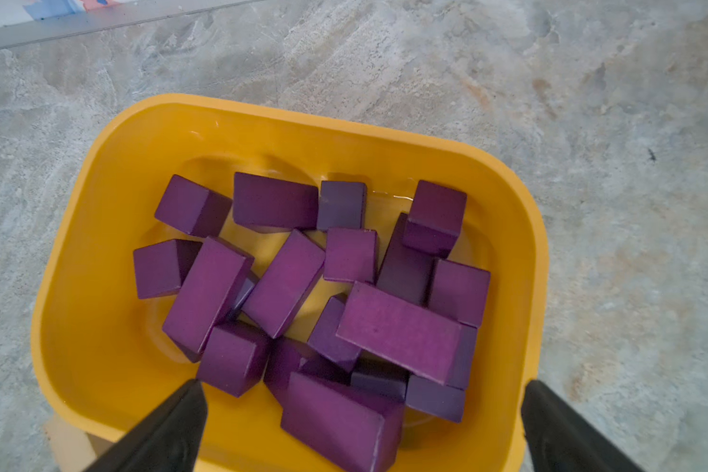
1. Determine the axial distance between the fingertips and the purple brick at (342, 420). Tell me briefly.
Something like 0.027 m.
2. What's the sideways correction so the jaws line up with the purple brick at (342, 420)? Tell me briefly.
Roughly 0.014 m left for the purple brick at (342, 420).
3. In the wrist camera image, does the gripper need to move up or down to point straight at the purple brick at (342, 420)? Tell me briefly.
Nudge it down.
